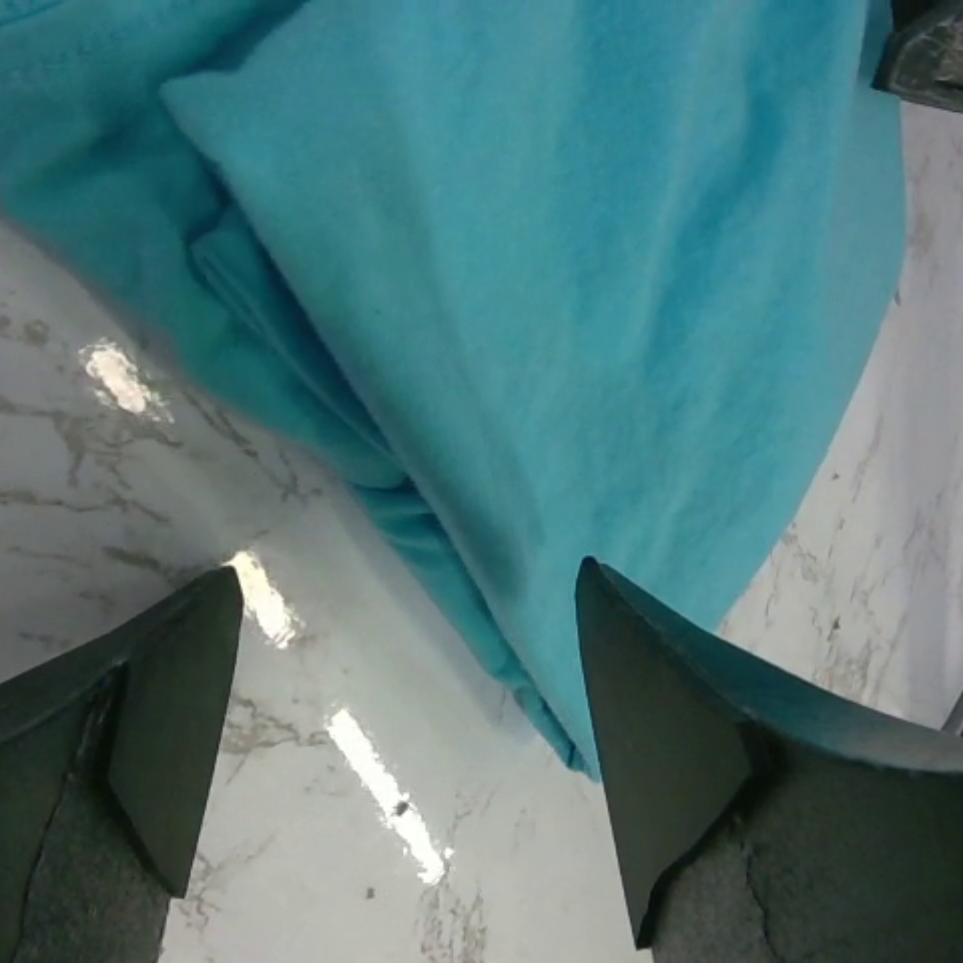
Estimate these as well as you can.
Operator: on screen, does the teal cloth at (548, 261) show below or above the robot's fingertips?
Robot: above
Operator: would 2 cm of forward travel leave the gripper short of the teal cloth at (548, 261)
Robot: yep
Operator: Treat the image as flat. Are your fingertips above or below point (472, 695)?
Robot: above
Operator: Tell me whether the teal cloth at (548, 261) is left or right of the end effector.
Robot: right
